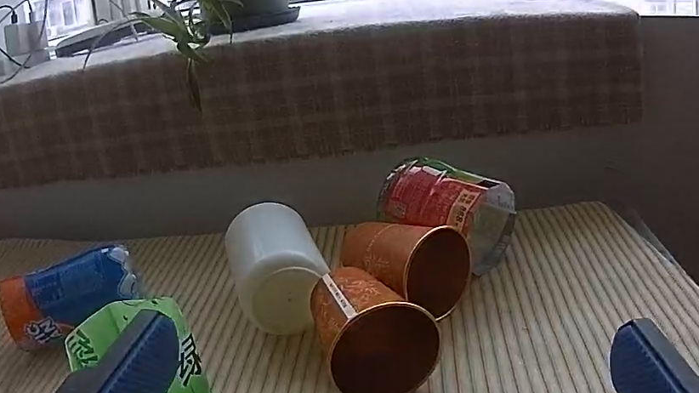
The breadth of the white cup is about 66 mm.
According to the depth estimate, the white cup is 368 mm from the camera.
